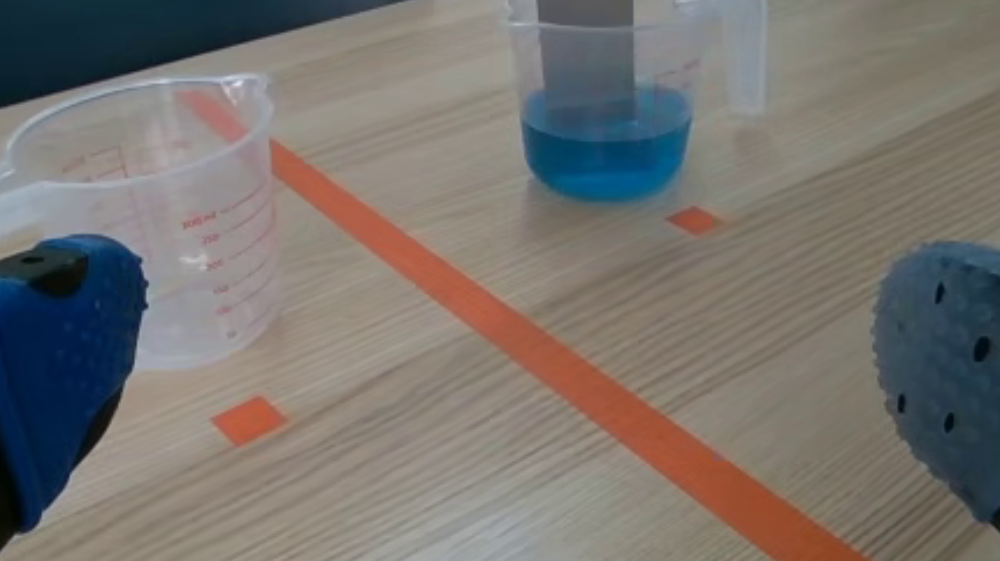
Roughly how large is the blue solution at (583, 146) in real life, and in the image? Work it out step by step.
True size ≈ 7.4 cm
Edge pixels: (526, 150), (688, 140)
Size in the image = √((688 − 526)² + (150 − 140)²) = 162 px
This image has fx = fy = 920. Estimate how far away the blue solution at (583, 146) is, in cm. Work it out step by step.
Depth = focal length × true size / size in the image = 920 × 7.4 / 162 = 42.0 cm
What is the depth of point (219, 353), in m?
0.342
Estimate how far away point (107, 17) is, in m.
0.702
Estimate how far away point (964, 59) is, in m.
0.549
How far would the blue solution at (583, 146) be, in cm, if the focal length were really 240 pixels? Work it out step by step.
Depth = focal length × true size / size in the image = 240 × 7.4 / 162 = 11.0 cm
